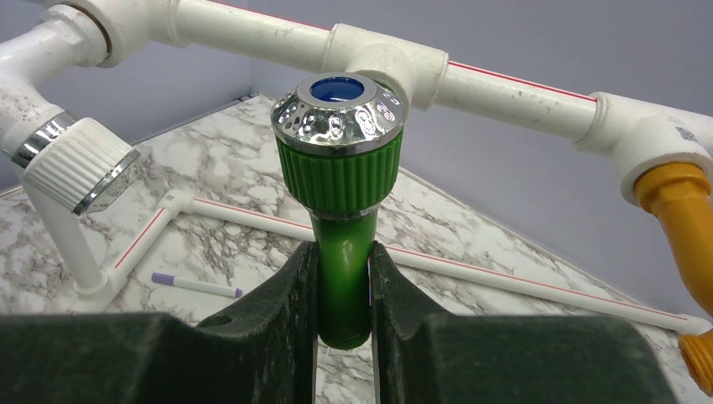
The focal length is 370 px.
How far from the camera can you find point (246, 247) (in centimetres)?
56.5

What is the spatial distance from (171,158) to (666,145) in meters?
0.713

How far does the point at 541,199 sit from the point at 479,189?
0.368ft

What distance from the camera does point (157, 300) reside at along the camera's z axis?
476mm

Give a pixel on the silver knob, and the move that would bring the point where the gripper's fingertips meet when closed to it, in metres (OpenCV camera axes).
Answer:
[338, 109], offset (0.000, -0.043, -0.055)

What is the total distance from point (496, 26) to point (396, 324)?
1.969 ft

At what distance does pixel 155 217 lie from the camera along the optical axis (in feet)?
1.767

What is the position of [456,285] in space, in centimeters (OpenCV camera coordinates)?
(15.7, 13.1, 58.4)

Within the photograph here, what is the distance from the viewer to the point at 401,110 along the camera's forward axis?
103 mm

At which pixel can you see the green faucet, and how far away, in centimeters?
(340, 180), 10.0 centimeters

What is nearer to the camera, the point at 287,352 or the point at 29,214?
the point at 287,352

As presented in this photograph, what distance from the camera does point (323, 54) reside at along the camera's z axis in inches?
7.64

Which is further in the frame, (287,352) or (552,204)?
(552,204)

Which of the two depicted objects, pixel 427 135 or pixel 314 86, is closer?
pixel 314 86

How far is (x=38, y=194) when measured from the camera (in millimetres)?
316

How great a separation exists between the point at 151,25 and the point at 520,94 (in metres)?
0.201

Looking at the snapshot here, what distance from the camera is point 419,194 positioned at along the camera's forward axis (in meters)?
0.737

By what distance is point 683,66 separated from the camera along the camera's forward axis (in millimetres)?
454

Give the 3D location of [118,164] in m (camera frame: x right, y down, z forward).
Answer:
(-0.102, -0.017, 0.154)
